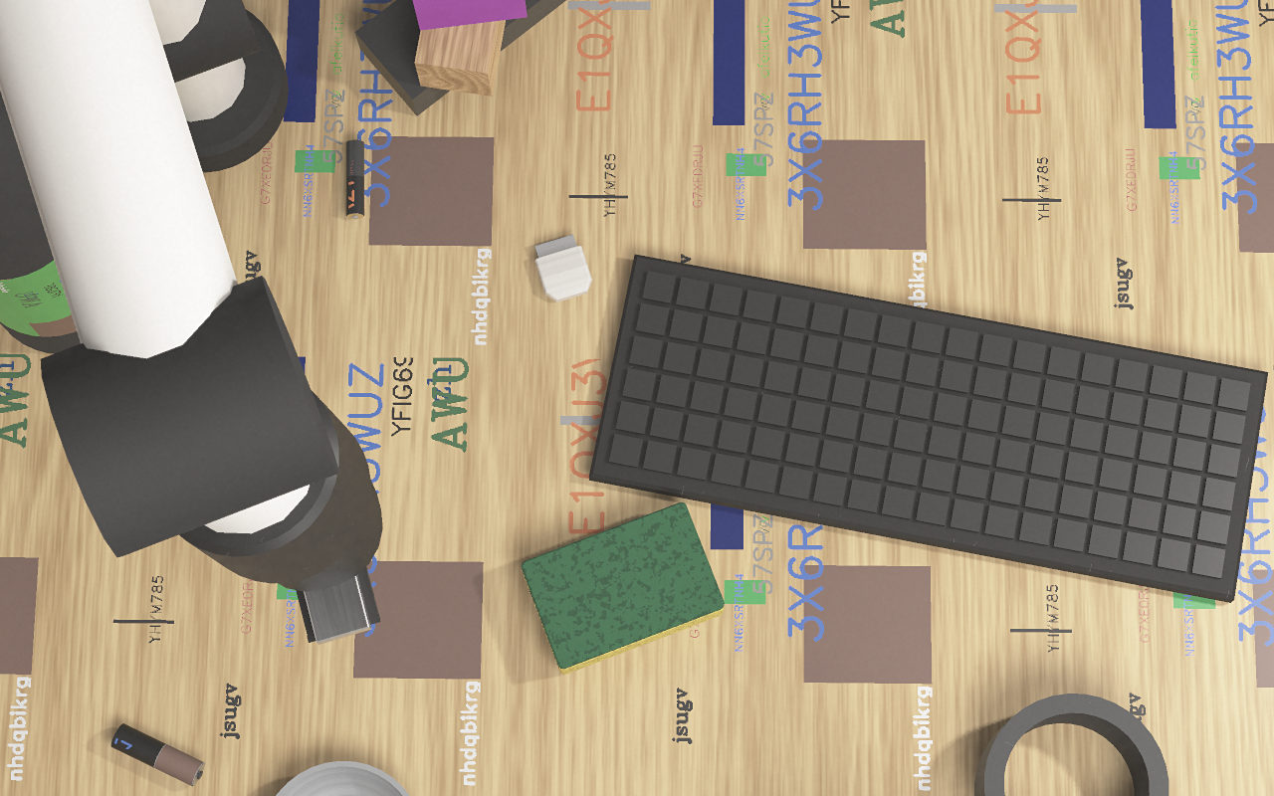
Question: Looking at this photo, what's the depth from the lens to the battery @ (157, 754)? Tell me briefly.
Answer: About 148 cm from the camera.

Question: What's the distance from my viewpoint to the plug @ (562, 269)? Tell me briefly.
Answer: 155 cm, roughly.

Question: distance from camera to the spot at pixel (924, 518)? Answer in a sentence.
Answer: It's roughly 151 cm from the lens.

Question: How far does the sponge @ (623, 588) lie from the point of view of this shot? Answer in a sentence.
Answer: It's 149 cm away.

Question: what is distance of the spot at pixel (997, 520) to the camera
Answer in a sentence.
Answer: That's 151 cm.

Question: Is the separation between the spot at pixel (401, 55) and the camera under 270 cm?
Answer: Yep.

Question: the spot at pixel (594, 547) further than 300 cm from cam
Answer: Nope.

